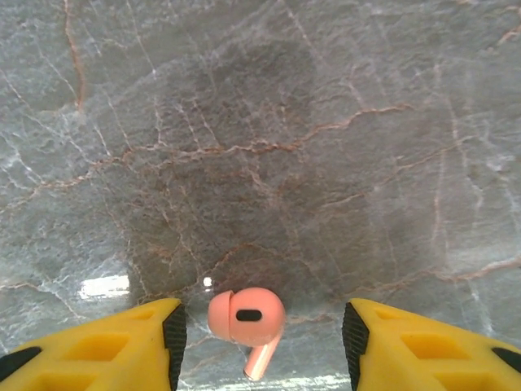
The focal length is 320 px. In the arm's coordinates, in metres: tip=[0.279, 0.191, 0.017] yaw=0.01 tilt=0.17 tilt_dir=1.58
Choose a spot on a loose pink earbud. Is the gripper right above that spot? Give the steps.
Loose pink earbud: pixel (244, 316)
Going straight down, the gripper lands at: (265, 312)
Offset right in the image: about -0.006 m
Offset up in the image: about 0.002 m
Image right, in the arm's axes = (cos(yaw), sin(yaw)) = (cos(0.01), sin(0.01)) = (1.000, 0.010)
Image up, in the arm's axes = (-sin(yaw), cos(yaw)) = (-0.010, 1.000)
Move = offset right * image right + offset up * image up = -0.006 * (1.000, 0.010) + 0.002 * (-0.010, 1.000) = (-0.006, 0.002) m
New position = tip + move = (0.279, 0.191) + (-0.006, 0.002) = (0.273, 0.193) m
Distance to move = sqrt((-0.006)^2 + 0.002^2) = 0.006 m
Lined up (within 0.02 m)? 0.006 < 0.02, so yes
